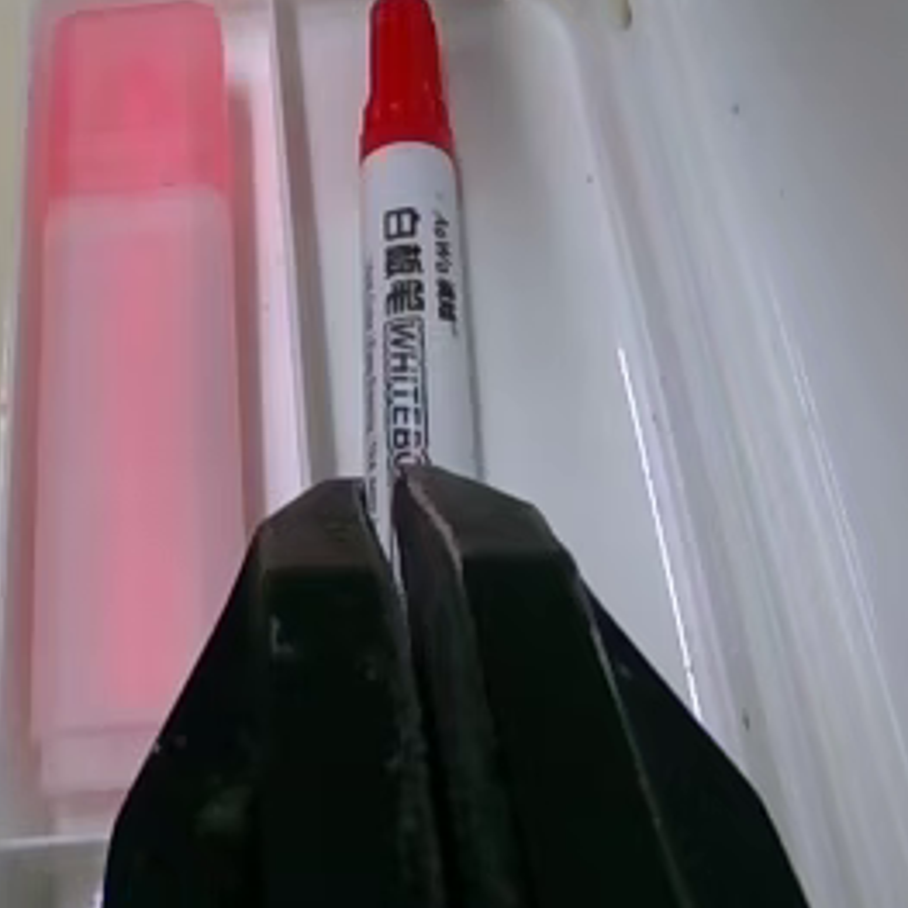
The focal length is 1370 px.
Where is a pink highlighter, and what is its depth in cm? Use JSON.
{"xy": [136, 464], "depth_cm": 17.4}
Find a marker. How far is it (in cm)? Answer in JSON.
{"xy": [419, 412], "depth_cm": 16.2}
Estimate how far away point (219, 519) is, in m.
0.172
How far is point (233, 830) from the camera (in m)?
0.064
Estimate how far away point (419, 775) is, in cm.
6.6
